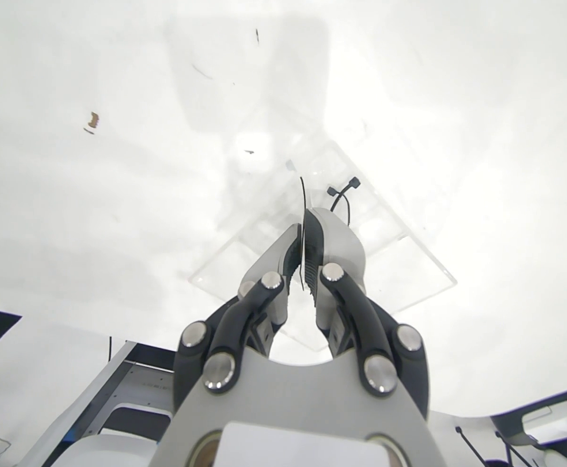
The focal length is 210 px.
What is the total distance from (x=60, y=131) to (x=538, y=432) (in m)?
2.528

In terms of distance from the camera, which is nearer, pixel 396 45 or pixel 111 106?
pixel 396 45

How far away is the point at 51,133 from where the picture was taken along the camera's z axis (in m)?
0.115

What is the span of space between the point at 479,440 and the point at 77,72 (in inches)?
154.26

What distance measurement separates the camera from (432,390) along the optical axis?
258 millimetres

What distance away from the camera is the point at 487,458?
2.437m

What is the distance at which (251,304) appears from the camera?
0.258 ft

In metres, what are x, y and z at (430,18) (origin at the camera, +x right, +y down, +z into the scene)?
(0.057, -0.083, 0.072)

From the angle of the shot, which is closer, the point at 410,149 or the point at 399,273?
the point at 410,149

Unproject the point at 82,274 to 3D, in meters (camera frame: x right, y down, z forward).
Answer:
(-0.151, 0.030, 0.177)

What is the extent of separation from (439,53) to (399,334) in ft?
0.362

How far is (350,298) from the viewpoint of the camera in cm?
7.1

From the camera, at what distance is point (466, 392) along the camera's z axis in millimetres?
256

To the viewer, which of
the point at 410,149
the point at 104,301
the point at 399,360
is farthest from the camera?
the point at 104,301

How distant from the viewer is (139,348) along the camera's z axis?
0.665m

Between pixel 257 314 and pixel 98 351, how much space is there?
218.8 centimetres

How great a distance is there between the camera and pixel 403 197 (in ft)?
0.378
